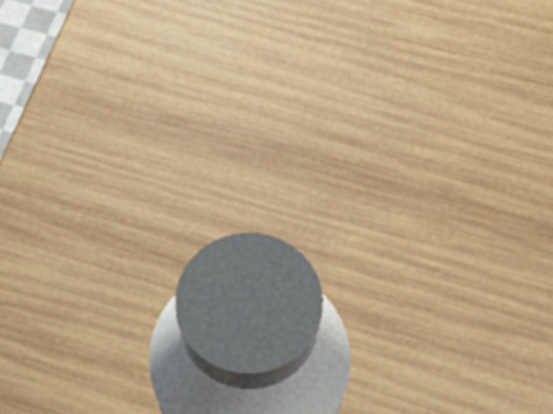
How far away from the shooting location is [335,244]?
346 millimetres

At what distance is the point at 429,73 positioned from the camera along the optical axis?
0.377 metres

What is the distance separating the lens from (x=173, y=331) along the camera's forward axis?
0.214 metres

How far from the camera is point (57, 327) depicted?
0.331 meters

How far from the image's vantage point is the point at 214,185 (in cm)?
35.5

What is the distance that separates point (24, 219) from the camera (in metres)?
0.348

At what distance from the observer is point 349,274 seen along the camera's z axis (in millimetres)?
342

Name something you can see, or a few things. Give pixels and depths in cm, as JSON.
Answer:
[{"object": "bottle", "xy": [249, 366], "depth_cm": 18.6}]

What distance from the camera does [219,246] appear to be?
0.644 ft
